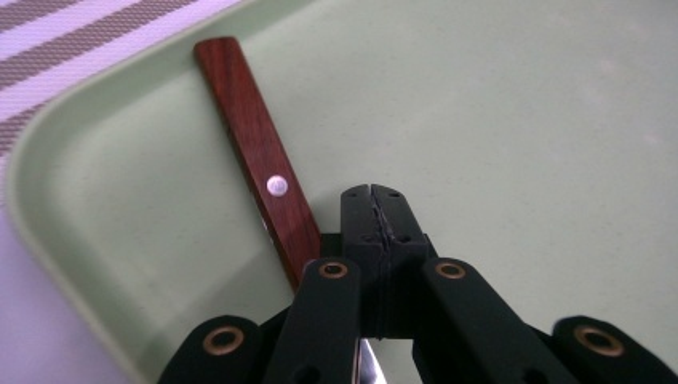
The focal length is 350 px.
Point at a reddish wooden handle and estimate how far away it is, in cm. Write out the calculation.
Pixel: (255, 151)
Opposite edges: (242, 168), (284, 150)
Span in pixels = √((284 - 242)² + (168 - 150)²) = 46 px
Actual span ≈ 1.4 cm
Depth = focal length · actual span / span in pixels = 350 · 1.4 / 46 = 10.7 cm
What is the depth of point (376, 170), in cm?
12.7
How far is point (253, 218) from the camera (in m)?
0.111
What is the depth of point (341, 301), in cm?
6.1
